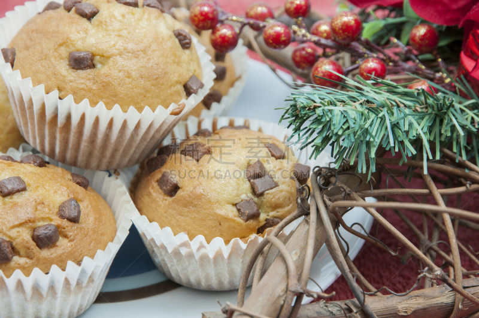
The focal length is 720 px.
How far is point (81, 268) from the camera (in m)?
0.231
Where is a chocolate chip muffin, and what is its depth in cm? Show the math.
Position in the image: (221, 184)
Edges: (133, 194), (308, 174)
Span in the image = √((308 - 133)² + (194 - 174)²) = 176 px
True span ≈ 6.2 cm
Depth = focal length · true span / span in the image = 720 · 6.2 / 176 = 25.4 cm
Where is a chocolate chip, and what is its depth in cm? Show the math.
Position in the image: (196, 150)
Edges: (181, 151), (211, 150)
Span in the image = √((211 - 181)² + (151 - 150)²) = 30 px
True span ≈ 1.1 cm
Depth = focal length · true span / span in the image = 720 · 1.1 / 30 = 26.4 cm
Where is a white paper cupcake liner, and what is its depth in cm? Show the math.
Position in the image: (197, 250)
Edges: (179, 282), (258, 121)
Span in the image = √((258 - 179)² + (282 - 121)²) = 179 px
True span ≈ 6.2 cm
Depth = focal length · true span / span in the image = 720 · 6.2 / 179 = 24.9 cm
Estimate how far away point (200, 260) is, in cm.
24.5
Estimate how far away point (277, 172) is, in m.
0.258
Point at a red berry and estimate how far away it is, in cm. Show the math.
Position in the image: (326, 72)
Edges: (311, 71), (343, 74)
Span in the image = √((343 - 311)² + (74 - 71)²) = 32 px
True span ≈ 1.2 cm
Depth = focal length · true span / span in the image = 720 · 1.2 / 32 = 27.0 cm
